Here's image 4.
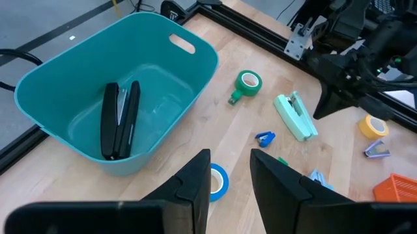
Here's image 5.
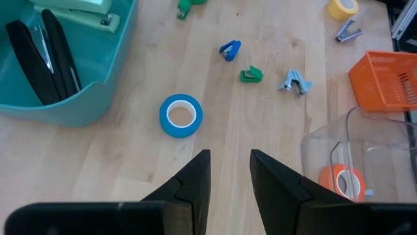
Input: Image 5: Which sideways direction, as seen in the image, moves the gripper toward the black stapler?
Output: left
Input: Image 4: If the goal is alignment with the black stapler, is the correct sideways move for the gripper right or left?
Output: left
